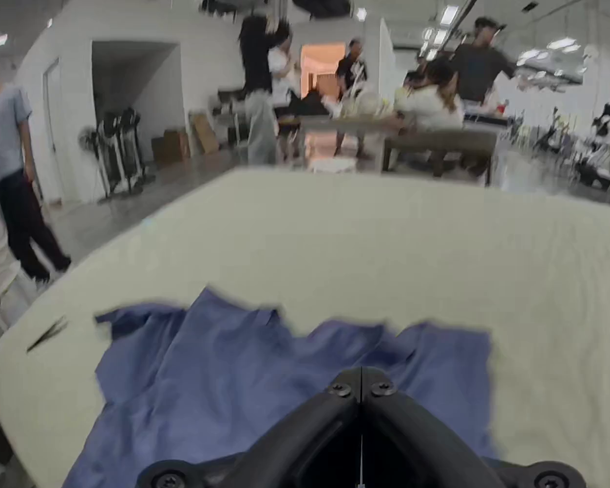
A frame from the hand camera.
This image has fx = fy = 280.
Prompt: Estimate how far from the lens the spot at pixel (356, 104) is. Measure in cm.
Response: ~179.3 centimeters

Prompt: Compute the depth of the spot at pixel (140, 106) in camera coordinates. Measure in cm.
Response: ~494.5 centimeters

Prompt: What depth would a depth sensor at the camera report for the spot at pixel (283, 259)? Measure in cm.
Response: ~50.2 centimeters

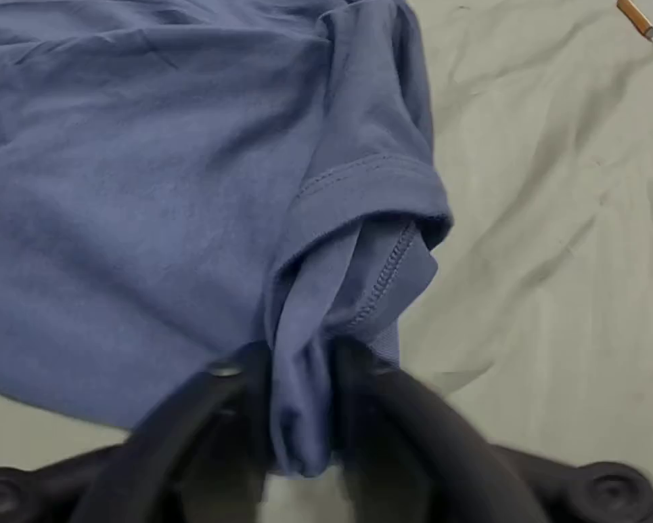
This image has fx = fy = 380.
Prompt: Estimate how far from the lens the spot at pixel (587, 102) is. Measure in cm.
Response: ~20.8 centimeters

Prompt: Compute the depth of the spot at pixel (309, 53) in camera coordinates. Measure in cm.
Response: ~22.3 centimeters

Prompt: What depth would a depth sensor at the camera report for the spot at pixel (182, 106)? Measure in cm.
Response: ~20.9 centimeters

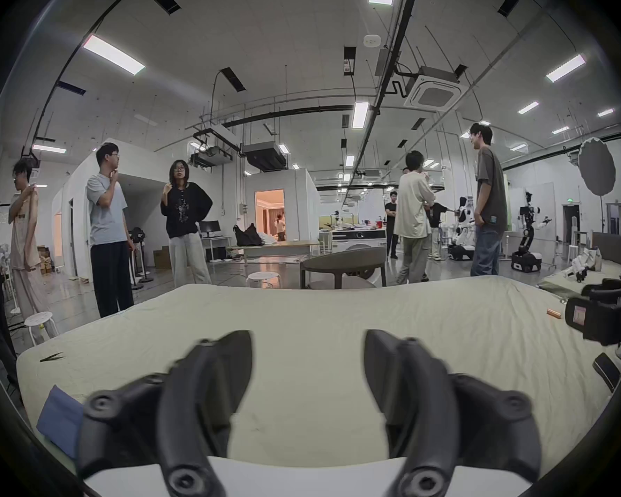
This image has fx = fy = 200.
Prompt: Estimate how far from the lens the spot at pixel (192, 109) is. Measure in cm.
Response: ~488.5 centimeters

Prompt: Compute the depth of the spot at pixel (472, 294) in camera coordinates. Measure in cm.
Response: ~69.1 centimeters

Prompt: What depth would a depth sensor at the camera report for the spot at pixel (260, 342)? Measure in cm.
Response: ~51.3 centimeters

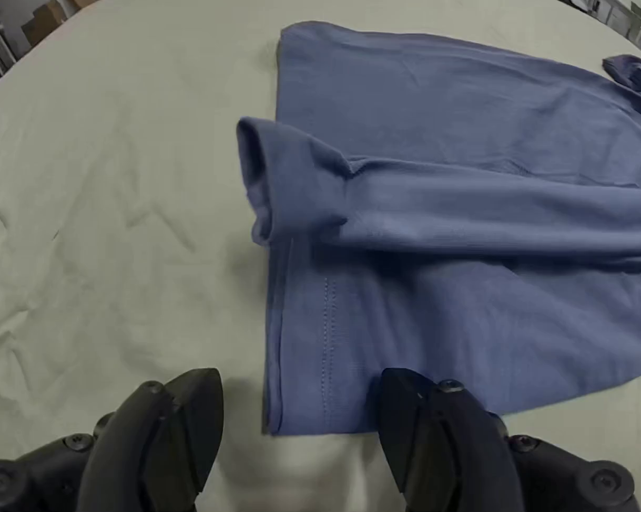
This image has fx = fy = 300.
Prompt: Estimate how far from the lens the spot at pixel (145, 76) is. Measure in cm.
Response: ~19.8 centimeters

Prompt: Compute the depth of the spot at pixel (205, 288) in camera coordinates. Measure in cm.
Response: ~11.7 centimeters

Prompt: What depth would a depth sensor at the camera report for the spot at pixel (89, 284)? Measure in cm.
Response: ~11.7 centimeters

